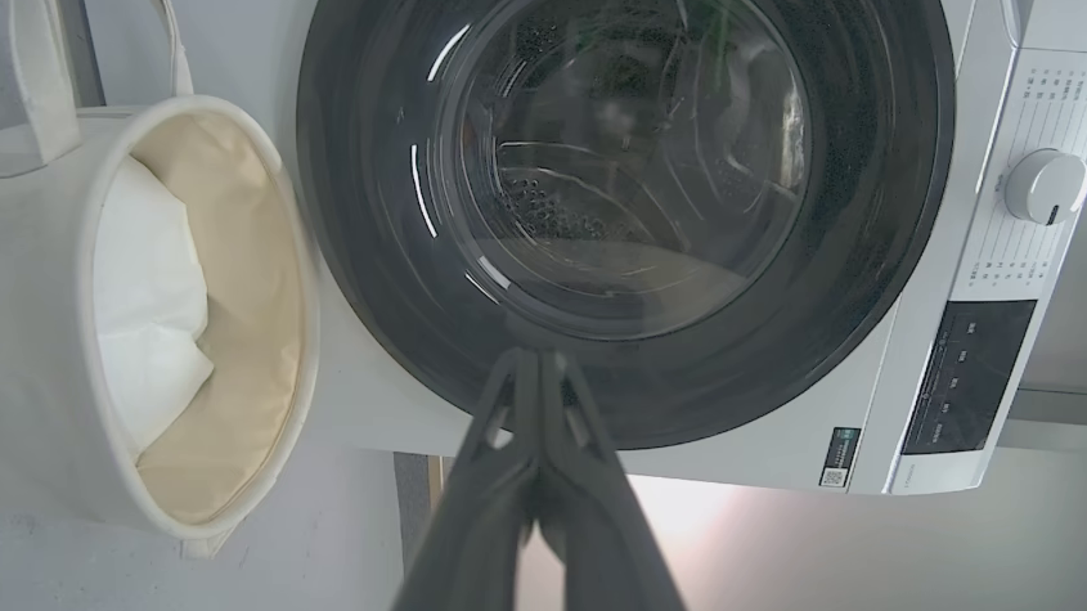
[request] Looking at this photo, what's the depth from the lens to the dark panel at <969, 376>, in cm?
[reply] 52
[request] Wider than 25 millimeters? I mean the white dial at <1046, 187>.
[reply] Yep.
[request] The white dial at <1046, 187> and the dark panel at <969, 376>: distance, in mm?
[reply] 164
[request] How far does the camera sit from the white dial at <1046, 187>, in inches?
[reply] 17
